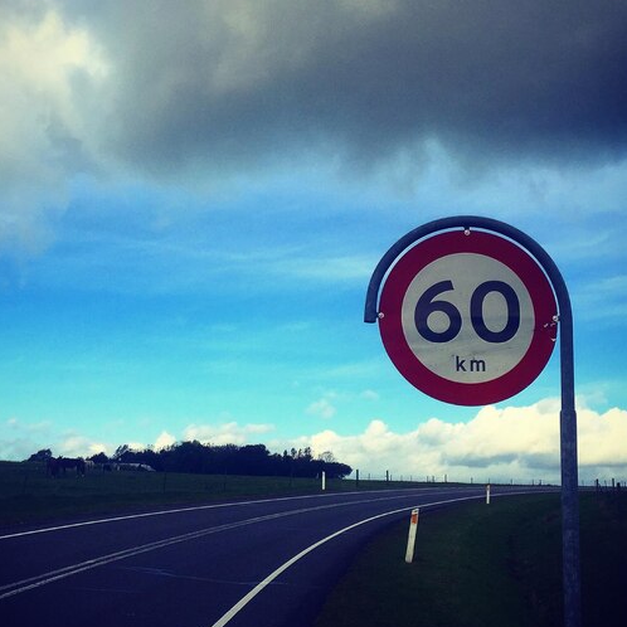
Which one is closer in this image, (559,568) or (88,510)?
(559,568)

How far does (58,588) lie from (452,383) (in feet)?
28.3

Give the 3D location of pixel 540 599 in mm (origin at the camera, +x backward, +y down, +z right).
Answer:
(-12740, 5673, 4490)

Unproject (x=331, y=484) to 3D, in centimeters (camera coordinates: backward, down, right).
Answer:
(-5662, 1513, 160)

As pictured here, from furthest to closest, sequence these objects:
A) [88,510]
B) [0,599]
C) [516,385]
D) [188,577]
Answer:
[88,510] > [188,577] > [0,599] > [516,385]

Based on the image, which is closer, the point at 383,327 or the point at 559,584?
the point at 383,327

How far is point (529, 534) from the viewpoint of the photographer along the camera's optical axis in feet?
72.4

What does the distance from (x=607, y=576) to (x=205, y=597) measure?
8.99 m

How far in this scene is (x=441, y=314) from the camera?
138 inches

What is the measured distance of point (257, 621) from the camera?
8.64m

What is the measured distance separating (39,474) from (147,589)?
57.0m

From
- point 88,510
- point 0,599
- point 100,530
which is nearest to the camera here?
point 0,599

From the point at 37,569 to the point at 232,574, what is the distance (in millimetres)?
3466

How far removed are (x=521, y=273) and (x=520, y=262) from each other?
76mm

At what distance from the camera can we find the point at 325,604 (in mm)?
9822

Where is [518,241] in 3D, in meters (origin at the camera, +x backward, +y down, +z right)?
(-4.05, -0.44, 1.26)

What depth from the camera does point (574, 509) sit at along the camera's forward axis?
3.99 metres

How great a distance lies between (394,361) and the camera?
349 cm

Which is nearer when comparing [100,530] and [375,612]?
[375,612]

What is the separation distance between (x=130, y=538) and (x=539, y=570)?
33.0ft

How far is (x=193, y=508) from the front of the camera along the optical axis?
25.2 metres

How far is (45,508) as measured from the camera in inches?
950

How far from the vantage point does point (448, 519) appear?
83.1 feet
